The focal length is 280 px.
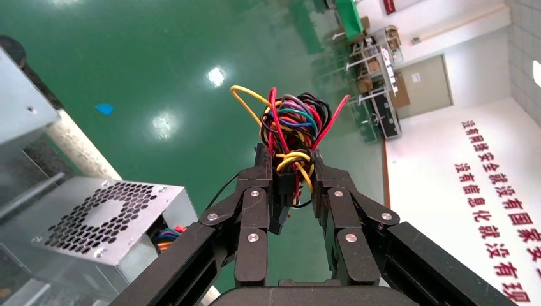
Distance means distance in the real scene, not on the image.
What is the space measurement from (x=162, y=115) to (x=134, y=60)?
0.332 metres

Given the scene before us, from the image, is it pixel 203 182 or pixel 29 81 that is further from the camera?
pixel 203 182

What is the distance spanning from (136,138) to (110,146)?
15.5cm

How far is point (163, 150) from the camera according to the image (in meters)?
1.593

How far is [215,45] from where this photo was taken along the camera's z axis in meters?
2.245

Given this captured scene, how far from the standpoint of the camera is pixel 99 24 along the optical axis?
1402 mm

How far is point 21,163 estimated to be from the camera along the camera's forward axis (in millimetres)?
306

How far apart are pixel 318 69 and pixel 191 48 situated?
122.76 inches

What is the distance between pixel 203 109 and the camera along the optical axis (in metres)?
1.972

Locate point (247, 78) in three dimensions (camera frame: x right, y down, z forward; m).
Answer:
(-0.228, -0.723, 2.598)

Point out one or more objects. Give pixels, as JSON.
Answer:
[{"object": "box", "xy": [115, 219]}]

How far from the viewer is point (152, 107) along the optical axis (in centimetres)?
158.8

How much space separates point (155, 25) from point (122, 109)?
0.667m

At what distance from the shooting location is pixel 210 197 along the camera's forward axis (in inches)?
72.44

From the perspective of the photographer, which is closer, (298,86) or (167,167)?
(167,167)

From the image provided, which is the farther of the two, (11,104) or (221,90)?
(221,90)

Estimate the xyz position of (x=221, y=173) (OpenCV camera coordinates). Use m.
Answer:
(-0.363, 0.126, 1.997)

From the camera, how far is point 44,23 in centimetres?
118.4
